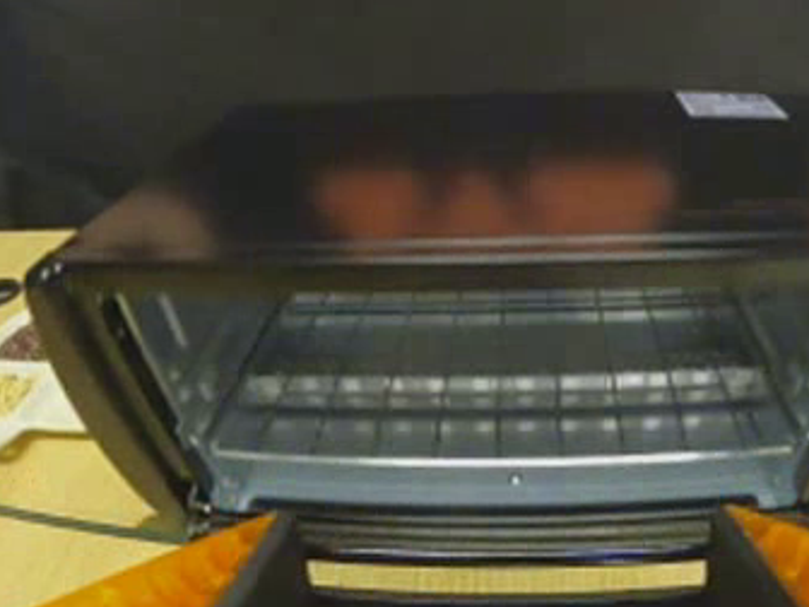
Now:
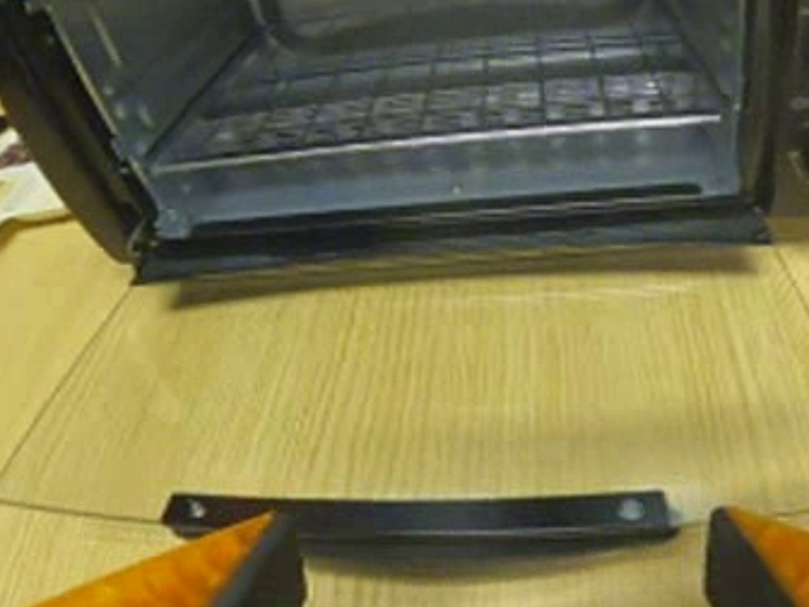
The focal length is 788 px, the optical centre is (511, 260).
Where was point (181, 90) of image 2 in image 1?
[241, 356]
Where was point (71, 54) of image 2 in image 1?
[137, 338]
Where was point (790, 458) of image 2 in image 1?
out of view
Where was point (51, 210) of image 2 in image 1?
[77, 418]
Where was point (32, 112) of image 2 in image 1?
[91, 383]
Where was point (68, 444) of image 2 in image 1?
out of view
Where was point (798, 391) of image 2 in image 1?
out of view
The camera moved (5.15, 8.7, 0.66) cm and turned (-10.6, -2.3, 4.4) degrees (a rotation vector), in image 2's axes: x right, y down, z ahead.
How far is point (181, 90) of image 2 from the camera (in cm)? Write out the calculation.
Same point in image 1: (241, 356)
Lens distortion: too large to triangulate
Depth ≈ 37.5 cm
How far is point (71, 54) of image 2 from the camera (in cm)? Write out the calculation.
Same point in image 1: (137, 338)
Lens distortion: too large to triangulate
Depth ≈ 28.3 cm
